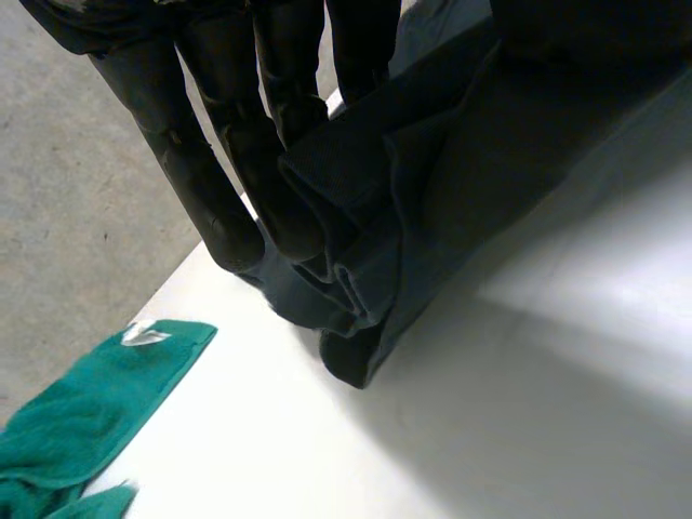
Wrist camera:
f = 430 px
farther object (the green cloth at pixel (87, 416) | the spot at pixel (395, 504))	The green cloth at pixel (87, 416)
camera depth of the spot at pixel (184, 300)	47.6 cm
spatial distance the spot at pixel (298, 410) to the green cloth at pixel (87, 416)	24.2 cm
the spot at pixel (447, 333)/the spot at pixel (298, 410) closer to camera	The spot at pixel (447, 333)
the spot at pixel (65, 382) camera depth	38.6 cm
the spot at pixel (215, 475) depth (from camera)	22.8 cm
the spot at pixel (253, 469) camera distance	21.1 cm
